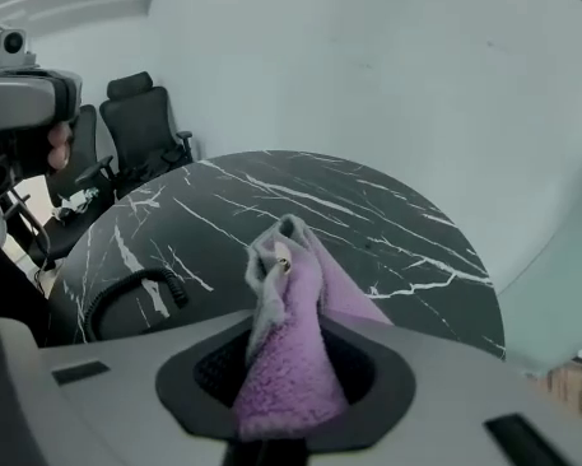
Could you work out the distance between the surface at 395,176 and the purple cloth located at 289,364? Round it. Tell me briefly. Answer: Straight line: 69 centimetres.
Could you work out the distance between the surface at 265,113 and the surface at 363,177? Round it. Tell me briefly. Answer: Straight line: 57 centimetres.
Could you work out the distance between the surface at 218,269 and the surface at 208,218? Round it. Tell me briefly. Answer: Straight line: 12 centimetres.
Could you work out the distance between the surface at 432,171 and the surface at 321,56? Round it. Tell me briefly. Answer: Straight line: 54 centimetres.
